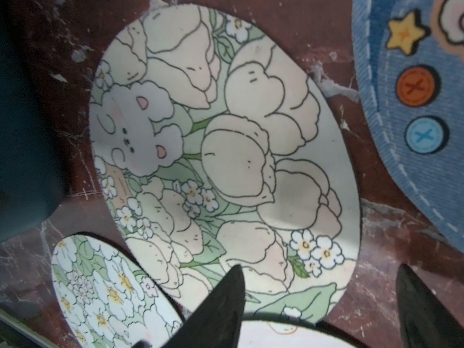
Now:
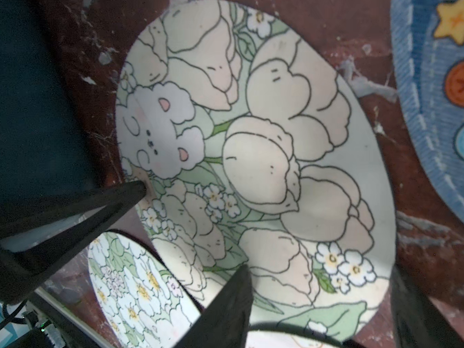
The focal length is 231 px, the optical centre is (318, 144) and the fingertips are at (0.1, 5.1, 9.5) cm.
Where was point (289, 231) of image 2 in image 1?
[265, 222]
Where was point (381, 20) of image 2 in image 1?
[345, 31]
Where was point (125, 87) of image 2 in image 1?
[101, 85]
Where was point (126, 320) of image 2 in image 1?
[94, 328]
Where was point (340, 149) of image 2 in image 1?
[311, 143]
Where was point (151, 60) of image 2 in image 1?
[129, 60]
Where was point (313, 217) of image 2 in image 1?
[288, 207]
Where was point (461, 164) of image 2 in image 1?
[411, 154]
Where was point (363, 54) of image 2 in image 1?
[330, 60]
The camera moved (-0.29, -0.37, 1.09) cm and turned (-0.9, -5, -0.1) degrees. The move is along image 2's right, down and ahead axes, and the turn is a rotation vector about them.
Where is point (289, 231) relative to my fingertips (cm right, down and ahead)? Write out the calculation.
Same point in image 1: (265, 222)
Lens distortion: small
Without the rotation = (265, 222) rotated by (0.9, 5, 0.1) degrees = (286, 217)
Disparity in y = 217 - 231 = -14 px
Pixels from centre = 217 - 144 = 73 px
Depth = (focal length · move down - pixels from centre · move ahead) / disparity = (231 · (-0.37) - 73 · 1.09) / (-14) = (-85.47 - 79.57) / (-14) = -165.04 / (-14) = 11.8 cm
Right of the camera ≈ -1.5 cm
Down from the camera ≈ 4.2 cm
From the fingertips = (right, down, depth) - fingertips = (-1.5, 4.2, 11.8) - (0.1, 5.1, 9.5) = (-1.6, -0.9, 2.3) cm
Between the fingers? no
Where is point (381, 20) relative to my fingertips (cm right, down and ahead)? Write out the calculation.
Same point in image 1: (345, 31)
Lens distortion: small
Without the rotation = (345, 31) rotated by (0.9, 5, 0.1) degrees = (366, 25)
Disparity in x = 366 - 381 = -15 px
Pixels from centre = 366 - 318 = 48 px
Depth = (focal length · move right - pixels from centre · move ahead) / disparity = (231 · (-0.29) - 48 · 1.09) / (-15) = (-66.99 - 52.32) / (-15) = -119.31 / (-15) = 8.0 cm
Right of the camera ≈ 2.2 cm
Down from the camera ≈ -4.0 cm
From the fingertips = (right, down, depth) - fingertips = (2.2, -4.0, 8.0) - (0.1, 5.1, 9.5) = (2.1, -9.1, -1.5) cm
Between the fingers? no
